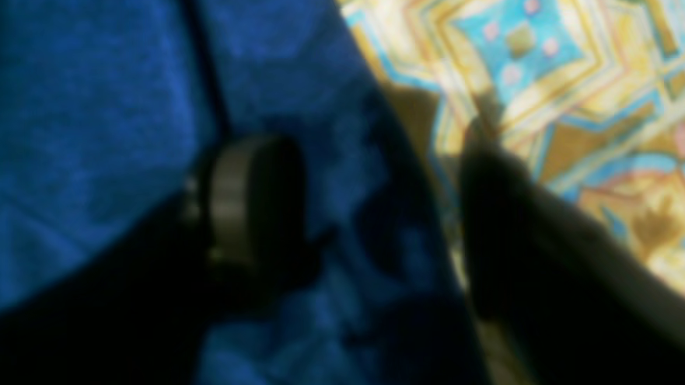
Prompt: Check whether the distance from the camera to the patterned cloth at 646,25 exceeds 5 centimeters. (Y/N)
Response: Y.

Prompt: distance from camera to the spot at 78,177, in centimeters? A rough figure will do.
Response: Around 10 centimeters.

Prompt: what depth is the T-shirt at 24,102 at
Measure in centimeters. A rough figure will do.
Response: Around 10 centimeters.

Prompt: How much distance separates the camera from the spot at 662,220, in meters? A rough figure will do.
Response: Around 0.12 meters.

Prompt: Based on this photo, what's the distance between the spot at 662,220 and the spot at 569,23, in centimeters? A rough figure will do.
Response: Around 6 centimeters.

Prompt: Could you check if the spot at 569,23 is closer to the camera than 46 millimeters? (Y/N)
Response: N.

